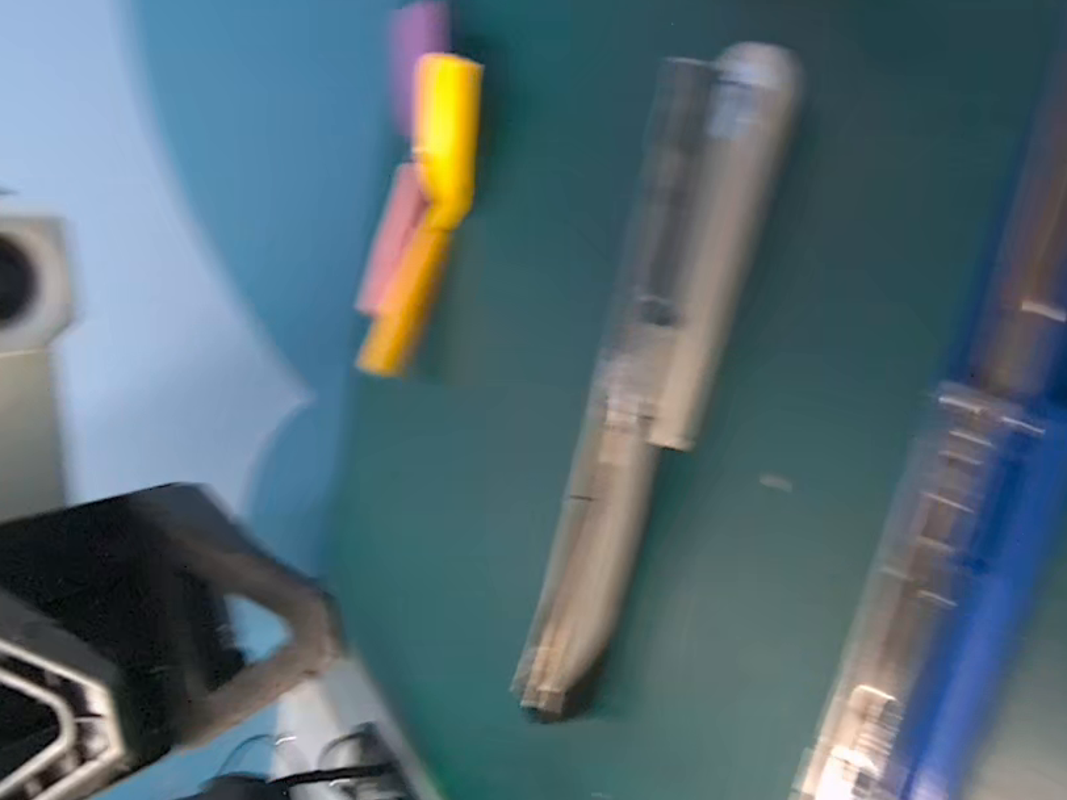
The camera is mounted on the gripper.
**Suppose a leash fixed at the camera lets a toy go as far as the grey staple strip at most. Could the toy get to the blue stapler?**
Yes

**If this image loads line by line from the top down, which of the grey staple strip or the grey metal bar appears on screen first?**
The grey staple strip

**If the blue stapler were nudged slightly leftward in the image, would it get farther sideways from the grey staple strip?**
No

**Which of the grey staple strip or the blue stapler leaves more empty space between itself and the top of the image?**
The blue stapler

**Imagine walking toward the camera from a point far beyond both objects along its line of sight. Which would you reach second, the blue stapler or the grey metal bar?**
The blue stapler

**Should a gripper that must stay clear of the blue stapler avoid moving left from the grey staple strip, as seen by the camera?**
No

